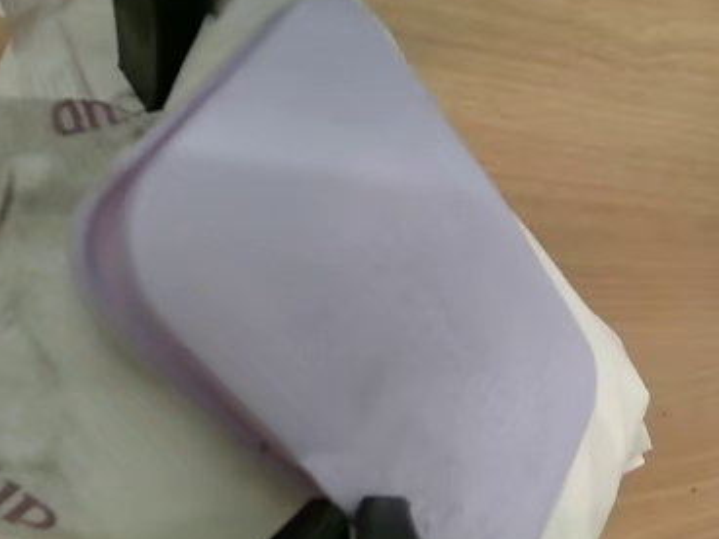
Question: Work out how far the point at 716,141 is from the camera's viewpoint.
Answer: 28.7 centimeters

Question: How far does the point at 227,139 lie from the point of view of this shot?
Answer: 11.4 centimeters

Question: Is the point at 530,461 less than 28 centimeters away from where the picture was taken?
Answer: yes

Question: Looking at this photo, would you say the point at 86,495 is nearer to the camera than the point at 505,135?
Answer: yes

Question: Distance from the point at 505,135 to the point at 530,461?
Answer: 13.8 centimeters

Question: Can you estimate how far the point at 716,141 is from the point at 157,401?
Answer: 24.9 centimeters

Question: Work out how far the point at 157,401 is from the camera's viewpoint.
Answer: 12.2 centimeters

